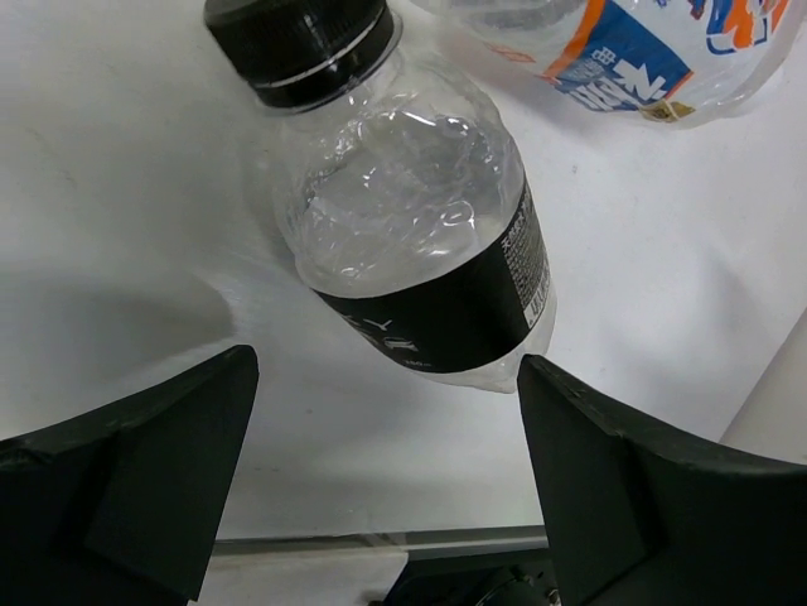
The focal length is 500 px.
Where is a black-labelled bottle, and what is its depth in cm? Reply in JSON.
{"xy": [399, 195], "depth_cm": 11.0}
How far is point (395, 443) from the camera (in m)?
0.223
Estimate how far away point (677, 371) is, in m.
0.370
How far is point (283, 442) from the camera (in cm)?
18.7
